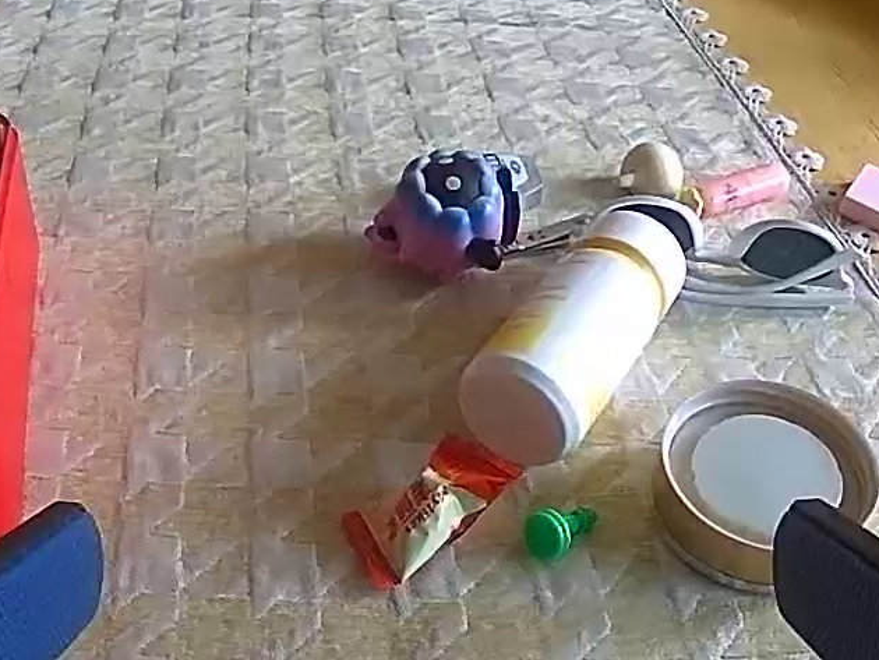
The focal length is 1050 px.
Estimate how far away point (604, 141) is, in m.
0.526
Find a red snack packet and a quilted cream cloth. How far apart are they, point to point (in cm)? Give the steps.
Red snack packet: pixel (392, 537), depth ≈ 31.3 cm
Quilted cream cloth: pixel (237, 380), depth ≈ 37.9 cm
Difference across the image ≈ 7.2 cm
Depth difference = 37.9 - 31.3 = 6.6 cm
Total distance = sqrt(difference across the image^2 + depth difference^2) = sqrt(7.2^2 + 6.6^2) = 9.8 cm
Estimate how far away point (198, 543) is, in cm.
31.9
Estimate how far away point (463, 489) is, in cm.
31.6
